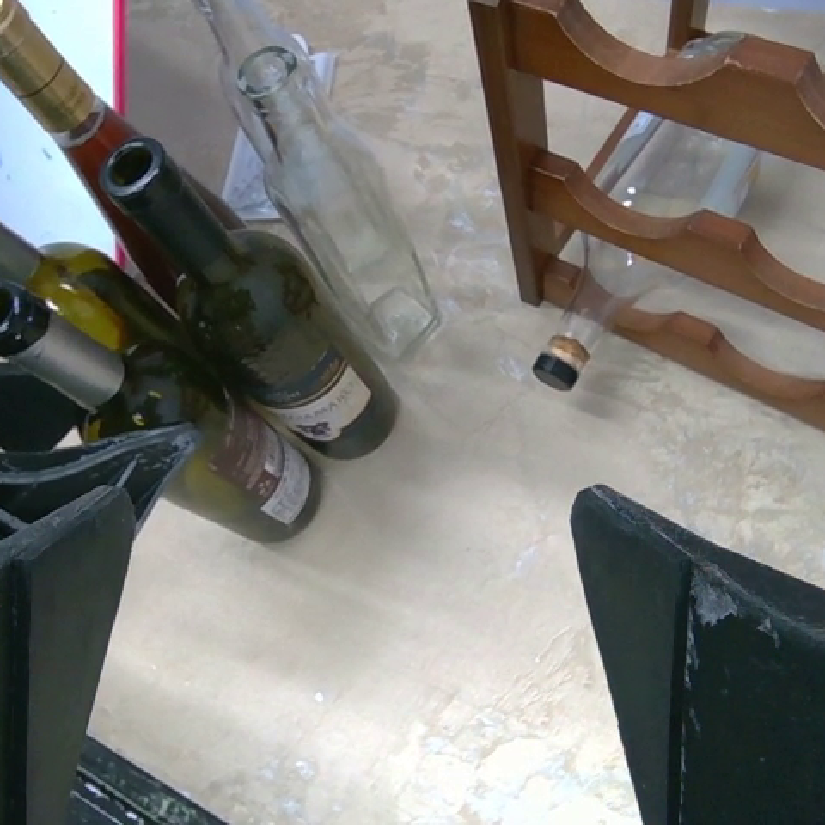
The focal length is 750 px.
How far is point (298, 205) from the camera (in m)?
0.401
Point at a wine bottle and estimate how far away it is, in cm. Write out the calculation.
Location: (277, 342)
Edge pixels: (191, 335), (304, 260)
Apparent span = √((304 − 191)² + (335 − 260)²) = 136 px
True span ≈ 6.9 cm
Distance from the camera = focal length × true span / apparent span = 750 × 6.9 / 136 = 38.1 cm
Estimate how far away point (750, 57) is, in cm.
26.8
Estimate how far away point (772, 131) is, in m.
0.282
